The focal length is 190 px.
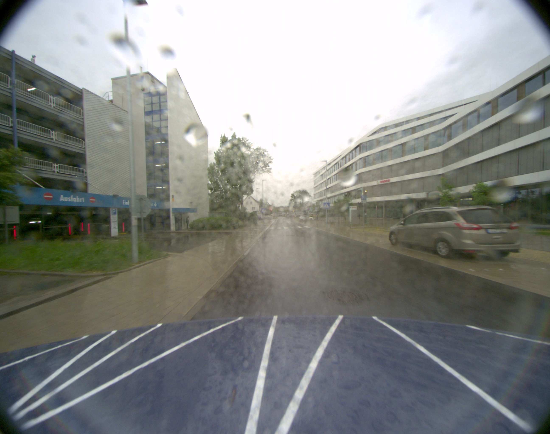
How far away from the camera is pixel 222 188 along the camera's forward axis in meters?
30.9

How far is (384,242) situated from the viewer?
1047cm

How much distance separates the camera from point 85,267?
18.3 ft

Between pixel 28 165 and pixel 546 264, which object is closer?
pixel 546 264

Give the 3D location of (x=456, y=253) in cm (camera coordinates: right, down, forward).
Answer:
(551, 106, 590)

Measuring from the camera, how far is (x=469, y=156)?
29402 mm

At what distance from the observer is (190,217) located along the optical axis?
28.9 m

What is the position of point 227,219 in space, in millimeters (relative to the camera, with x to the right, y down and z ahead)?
(-5886, 60, 23284)

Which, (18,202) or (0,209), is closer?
(0,209)

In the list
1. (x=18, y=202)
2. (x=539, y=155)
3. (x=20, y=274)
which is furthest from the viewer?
(x=539, y=155)

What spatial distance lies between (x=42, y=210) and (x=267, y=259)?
22546 millimetres

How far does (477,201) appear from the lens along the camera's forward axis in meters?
18.6

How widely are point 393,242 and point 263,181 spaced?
26.0m

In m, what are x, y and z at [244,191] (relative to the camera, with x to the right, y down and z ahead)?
(-4.82, -4.14, 29.10)

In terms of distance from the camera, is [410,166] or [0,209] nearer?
[0,209]

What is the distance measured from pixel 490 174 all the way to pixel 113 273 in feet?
131

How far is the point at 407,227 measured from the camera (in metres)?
8.05

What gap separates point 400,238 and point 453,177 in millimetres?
36897

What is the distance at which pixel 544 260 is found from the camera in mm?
6116

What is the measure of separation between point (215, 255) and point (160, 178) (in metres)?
25.0

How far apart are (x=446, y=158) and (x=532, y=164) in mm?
16253

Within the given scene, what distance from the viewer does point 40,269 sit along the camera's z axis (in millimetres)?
5401

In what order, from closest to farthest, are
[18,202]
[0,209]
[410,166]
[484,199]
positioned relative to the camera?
[0,209]
[18,202]
[484,199]
[410,166]
